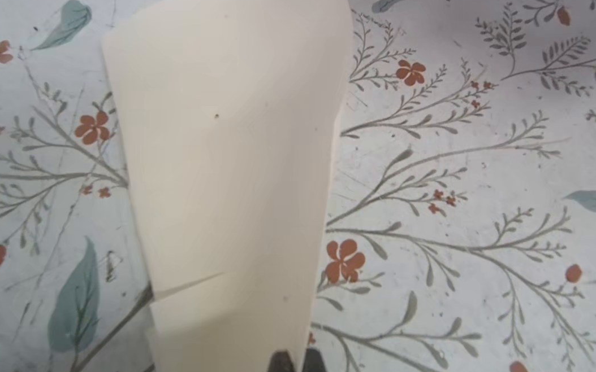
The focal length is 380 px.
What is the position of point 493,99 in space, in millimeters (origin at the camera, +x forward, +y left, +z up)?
(175, -91, 38)

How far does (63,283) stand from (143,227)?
0.028 m

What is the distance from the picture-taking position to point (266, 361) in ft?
0.415

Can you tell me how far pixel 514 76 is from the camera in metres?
0.182

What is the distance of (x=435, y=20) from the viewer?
0.186m

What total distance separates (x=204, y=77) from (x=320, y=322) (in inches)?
3.89

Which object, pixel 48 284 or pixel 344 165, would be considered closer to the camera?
pixel 48 284

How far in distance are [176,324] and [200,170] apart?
0.050 meters

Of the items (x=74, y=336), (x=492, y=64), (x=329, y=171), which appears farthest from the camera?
(x=492, y=64)

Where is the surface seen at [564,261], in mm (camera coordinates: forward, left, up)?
(154, -106, -28)

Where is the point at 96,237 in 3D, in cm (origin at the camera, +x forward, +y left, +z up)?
(13.0, 6.8, -1.6)

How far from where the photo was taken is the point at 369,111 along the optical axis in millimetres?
163

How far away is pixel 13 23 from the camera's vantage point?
5.91 inches

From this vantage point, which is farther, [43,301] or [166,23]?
[166,23]

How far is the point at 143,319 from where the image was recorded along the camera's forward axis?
0.125 metres

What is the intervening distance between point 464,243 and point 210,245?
3.80 inches

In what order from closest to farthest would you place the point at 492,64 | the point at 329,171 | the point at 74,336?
the point at 74,336, the point at 329,171, the point at 492,64

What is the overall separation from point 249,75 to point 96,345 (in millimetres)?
105

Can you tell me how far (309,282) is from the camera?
0.447ft

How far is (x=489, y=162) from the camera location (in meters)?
0.164

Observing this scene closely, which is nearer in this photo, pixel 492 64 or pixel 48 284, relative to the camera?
pixel 48 284

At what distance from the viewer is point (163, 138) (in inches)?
5.67

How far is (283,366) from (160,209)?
7.2 centimetres
